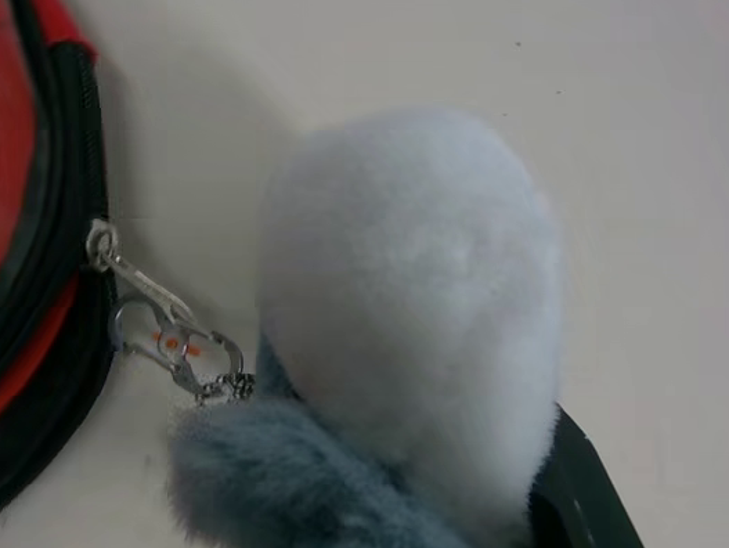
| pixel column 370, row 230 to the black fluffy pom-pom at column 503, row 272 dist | No black fluffy pom-pom in view. |
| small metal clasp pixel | column 166, row 341 |
